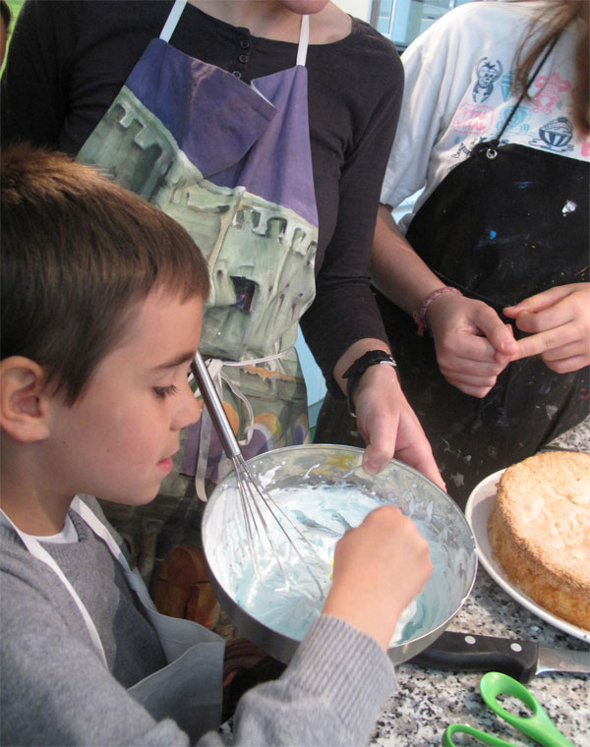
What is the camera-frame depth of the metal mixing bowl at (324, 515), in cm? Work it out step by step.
Edge pixels: (204, 554), (478, 554)
Physical size across the view ≈ 31.1 cm
Size in pixels = 478 - 204 = 274 px
Focal length ≈ 610 px
Depth = focal length * physical size / size in pixels = 610 * 31.1 / 274 = 69.2 cm
